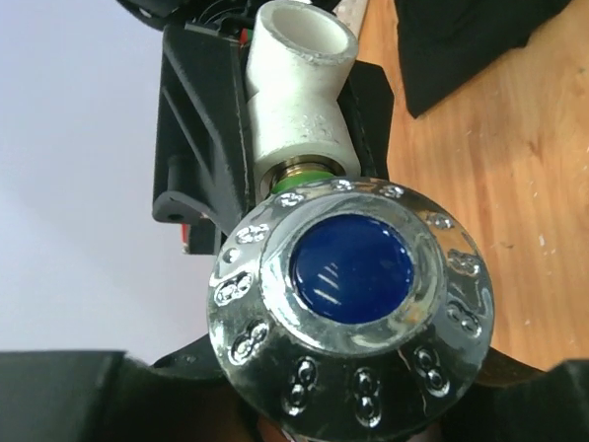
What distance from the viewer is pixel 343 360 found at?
0.209 ft

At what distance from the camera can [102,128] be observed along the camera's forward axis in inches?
28.47

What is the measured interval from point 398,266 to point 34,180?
724 millimetres

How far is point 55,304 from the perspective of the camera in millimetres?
654

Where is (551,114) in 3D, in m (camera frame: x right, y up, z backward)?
(0.203, 0.084, -0.313)

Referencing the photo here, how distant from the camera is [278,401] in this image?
6.4 cm

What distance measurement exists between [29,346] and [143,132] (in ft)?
1.179

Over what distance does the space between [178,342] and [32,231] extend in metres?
0.265

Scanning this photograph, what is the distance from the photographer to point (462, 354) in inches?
2.56

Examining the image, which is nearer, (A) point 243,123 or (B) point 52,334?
(A) point 243,123

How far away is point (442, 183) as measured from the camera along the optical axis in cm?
42.4

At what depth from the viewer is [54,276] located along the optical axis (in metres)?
0.660

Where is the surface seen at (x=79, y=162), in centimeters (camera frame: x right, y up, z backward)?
(-32.7, 9.0, -70.1)

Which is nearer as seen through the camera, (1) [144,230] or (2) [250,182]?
(2) [250,182]

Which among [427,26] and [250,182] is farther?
[427,26]

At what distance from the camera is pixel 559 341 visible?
30.6 cm

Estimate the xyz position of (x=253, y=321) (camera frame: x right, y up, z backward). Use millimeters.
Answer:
(-6, -16, -69)

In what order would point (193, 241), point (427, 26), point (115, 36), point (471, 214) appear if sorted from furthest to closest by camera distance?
1. point (115, 36)
2. point (427, 26)
3. point (471, 214)
4. point (193, 241)

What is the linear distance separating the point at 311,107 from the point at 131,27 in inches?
30.13

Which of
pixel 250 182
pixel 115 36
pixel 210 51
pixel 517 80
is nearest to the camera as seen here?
pixel 250 182

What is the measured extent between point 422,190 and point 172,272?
0.446 metres

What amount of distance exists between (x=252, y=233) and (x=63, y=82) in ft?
2.482

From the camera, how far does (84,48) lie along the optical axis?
2.410 ft
